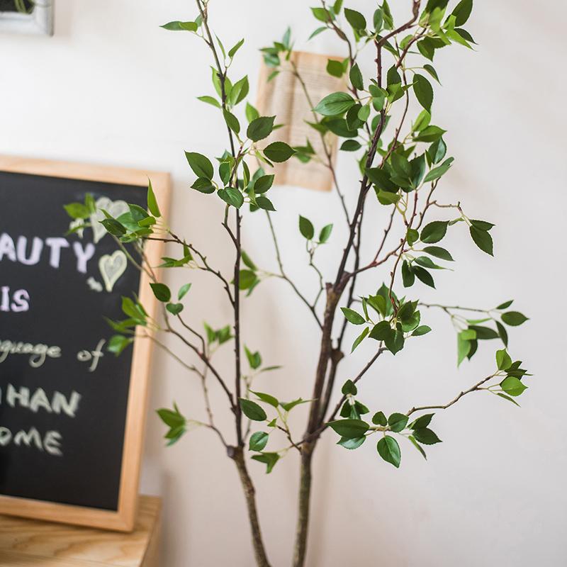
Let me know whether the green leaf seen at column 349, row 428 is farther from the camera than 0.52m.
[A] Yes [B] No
[A]
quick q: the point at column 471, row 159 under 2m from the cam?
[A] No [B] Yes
[B]
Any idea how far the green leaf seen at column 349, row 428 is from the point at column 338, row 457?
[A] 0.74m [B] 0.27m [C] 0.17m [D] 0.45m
[D]
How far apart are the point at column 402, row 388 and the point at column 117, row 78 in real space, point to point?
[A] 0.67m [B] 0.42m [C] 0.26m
[A]
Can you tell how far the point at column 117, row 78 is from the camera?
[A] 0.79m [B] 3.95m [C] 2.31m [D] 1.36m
[D]
